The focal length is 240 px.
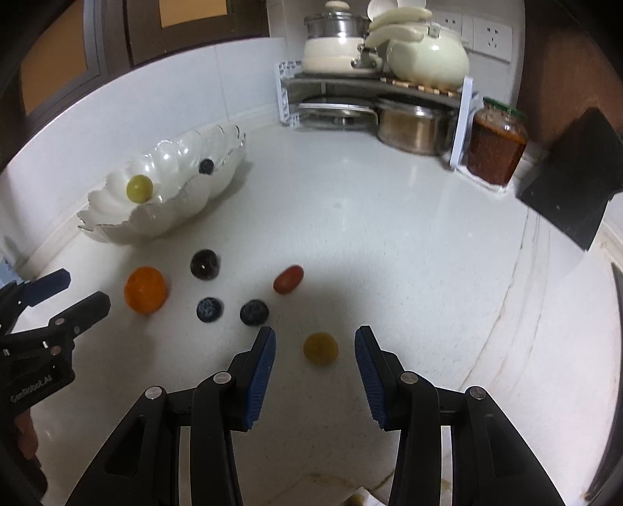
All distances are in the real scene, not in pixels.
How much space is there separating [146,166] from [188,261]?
0.281m

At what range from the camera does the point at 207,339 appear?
17.2 centimetres

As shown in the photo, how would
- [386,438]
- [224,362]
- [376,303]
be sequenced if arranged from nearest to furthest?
1. [386,438]
2. [224,362]
3. [376,303]

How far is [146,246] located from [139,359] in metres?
0.157

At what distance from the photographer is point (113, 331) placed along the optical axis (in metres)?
0.175

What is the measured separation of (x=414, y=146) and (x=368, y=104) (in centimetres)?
14.9

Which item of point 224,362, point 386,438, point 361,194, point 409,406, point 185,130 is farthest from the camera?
point 185,130

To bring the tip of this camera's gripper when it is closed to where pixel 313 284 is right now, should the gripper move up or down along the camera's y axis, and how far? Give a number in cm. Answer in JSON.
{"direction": "up", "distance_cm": 2.2}

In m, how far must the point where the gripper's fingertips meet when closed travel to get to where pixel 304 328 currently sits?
0.049

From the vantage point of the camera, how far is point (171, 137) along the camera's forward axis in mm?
382

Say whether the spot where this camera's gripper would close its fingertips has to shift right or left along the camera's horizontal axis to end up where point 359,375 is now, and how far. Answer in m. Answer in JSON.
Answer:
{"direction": "right", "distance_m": 0.029}

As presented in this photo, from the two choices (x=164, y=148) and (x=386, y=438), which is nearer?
(x=386, y=438)

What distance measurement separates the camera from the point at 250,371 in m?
0.080

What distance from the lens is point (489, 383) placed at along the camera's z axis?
13.0cm

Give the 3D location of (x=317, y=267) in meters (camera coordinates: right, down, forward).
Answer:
(0.003, 0.000, 0.214)

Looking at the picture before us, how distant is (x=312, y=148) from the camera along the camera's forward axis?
0.400 m

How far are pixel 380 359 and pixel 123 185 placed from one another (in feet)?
1.543

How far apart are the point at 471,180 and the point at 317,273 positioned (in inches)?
12.65

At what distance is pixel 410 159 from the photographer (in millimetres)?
366

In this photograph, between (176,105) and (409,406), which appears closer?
(409,406)

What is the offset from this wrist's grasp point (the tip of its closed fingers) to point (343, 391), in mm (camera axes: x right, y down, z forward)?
(18, 46, 15)

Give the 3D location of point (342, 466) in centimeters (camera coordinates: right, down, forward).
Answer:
(1.7, 12.2, 10.9)

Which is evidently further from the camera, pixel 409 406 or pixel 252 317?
pixel 252 317

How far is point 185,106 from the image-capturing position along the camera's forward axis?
36.1cm

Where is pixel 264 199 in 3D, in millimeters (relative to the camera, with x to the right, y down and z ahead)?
(-65, -87, 293)

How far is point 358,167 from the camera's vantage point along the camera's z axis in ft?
1.117

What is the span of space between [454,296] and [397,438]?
128 millimetres
